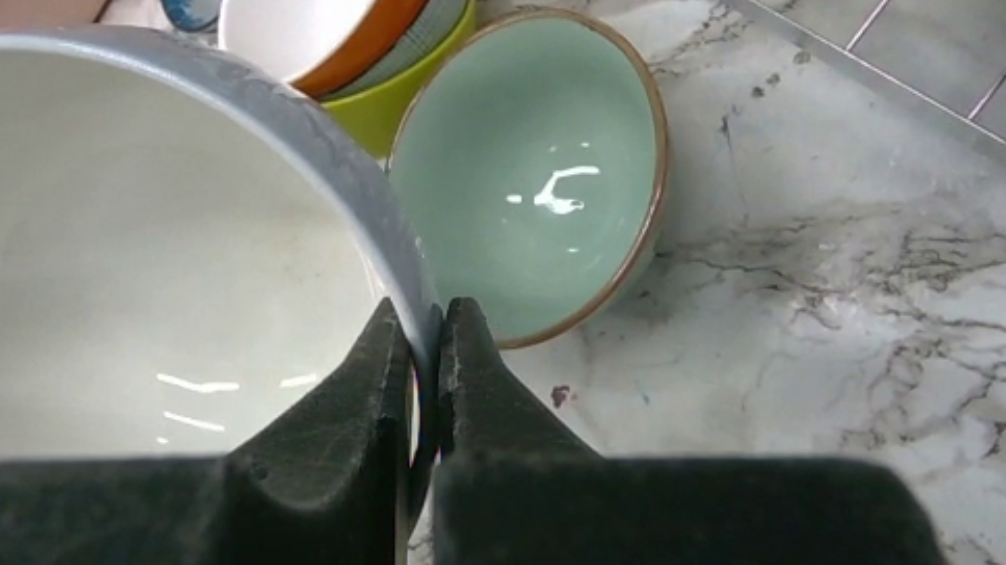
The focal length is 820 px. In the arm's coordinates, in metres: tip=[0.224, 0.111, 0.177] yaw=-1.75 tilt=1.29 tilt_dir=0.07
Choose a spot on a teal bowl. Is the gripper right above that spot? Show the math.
Teal bowl: pixel (528, 171)
Where the gripper would land: (780, 386)
Gap right in the picture ≈ -0.086 m
Gap up in the picture ≈ 0.093 m
Picture right, in the arm's axes = (cos(yaw), sin(yaw)) = (cos(-1.75), sin(-1.75)) = (-0.178, -0.984)
Picture up, in the arm's axes = (-sin(yaw), cos(yaw)) = (0.984, -0.178)
Move = gap right · picture right + gap up · picture up = -0.086 · (-0.178, -0.984) + 0.093 · (0.984, -0.178) = (0.107, 0.068) m
Target = tip + move = (0.224, 0.111) + (0.107, 0.068) = (0.331, 0.179) m
Length of the move = √(0.107² + 0.068²) = 0.127 m
Lined up (within 0.02 m)? 0.127 ≥ 0.02, so no
